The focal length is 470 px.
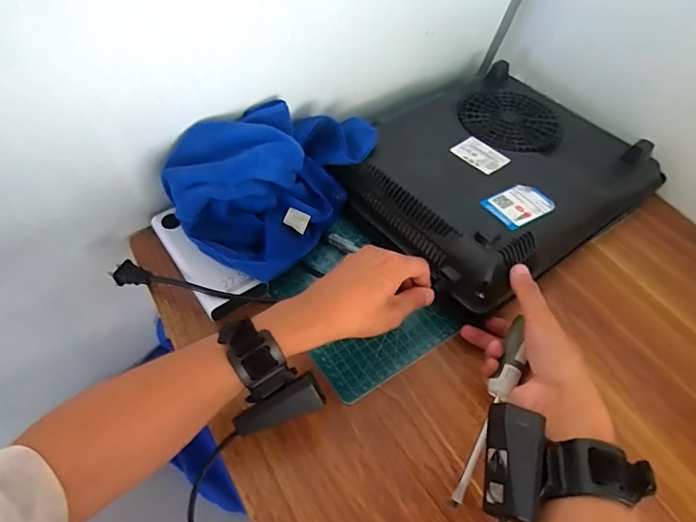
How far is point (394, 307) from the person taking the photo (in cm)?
39.4

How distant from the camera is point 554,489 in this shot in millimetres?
310

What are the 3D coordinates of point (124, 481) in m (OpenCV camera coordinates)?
(-0.154, 0.152, 0.310)

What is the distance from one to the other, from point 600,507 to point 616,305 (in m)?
0.275

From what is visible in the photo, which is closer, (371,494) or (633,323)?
(371,494)

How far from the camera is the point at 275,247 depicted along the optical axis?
477mm

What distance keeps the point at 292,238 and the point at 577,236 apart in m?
0.299

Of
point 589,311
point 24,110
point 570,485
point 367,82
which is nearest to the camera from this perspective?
point 570,485

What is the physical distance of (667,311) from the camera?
1.696 feet

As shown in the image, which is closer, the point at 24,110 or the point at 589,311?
the point at 24,110

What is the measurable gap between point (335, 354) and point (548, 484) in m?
0.204

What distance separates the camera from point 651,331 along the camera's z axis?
1.653 feet

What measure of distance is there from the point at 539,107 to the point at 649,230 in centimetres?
19.8

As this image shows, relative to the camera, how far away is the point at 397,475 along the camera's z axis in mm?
401

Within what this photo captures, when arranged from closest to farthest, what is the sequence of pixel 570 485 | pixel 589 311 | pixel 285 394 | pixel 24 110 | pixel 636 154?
pixel 570 485
pixel 285 394
pixel 24 110
pixel 589 311
pixel 636 154

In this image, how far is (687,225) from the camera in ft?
1.986

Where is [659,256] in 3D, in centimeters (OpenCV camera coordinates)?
(35.3, -0.5, 56.4)

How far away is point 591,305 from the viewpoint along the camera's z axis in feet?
1.675

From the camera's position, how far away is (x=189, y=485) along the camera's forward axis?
2.944 feet

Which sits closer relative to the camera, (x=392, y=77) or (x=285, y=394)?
(x=285, y=394)

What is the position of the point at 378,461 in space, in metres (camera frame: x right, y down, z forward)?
(0.025, 0.173, 0.406)

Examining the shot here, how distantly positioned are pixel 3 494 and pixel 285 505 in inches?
8.00

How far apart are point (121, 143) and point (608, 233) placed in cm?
59.5
